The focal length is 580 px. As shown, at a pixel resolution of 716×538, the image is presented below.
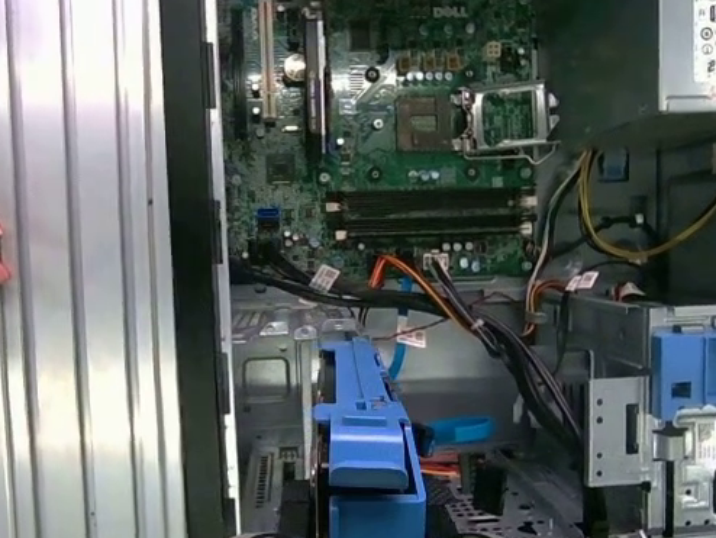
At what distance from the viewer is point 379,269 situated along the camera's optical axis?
1.342 ft

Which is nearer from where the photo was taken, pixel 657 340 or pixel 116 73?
pixel 657 340

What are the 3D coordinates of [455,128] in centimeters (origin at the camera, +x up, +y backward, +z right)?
(10.7, -44.8, 7.4)

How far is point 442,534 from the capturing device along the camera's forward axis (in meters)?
0.123

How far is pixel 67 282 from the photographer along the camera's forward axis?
0.435 m

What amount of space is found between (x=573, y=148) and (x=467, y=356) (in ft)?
0.599

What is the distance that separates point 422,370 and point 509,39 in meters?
0.266

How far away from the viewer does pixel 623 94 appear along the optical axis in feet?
1.148

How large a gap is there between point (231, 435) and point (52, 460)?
24.5 cm

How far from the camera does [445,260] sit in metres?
0.428

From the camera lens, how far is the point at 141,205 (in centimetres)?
44.0

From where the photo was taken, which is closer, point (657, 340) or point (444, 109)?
point (657, 340)

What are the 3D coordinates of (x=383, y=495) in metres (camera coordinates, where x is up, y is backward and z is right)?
(-0.050, -0.125, 0.006)

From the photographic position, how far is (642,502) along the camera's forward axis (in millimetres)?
329

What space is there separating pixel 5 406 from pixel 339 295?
0.287 m

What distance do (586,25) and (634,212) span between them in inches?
6.37

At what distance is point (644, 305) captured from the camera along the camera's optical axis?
331mm

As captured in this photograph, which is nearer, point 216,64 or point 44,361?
point 216,64

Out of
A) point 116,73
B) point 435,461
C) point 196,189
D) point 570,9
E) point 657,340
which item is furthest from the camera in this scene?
point 116,73

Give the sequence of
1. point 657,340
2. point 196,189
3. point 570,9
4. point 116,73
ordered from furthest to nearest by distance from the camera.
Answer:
point 116,73 > point 570,9 > point 657,340 > point 196,189

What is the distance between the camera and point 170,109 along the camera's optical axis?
27.0 cm

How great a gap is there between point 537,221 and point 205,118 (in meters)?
0.287

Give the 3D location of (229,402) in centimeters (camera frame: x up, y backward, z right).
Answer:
(-6.8, -28.8, -6.5)
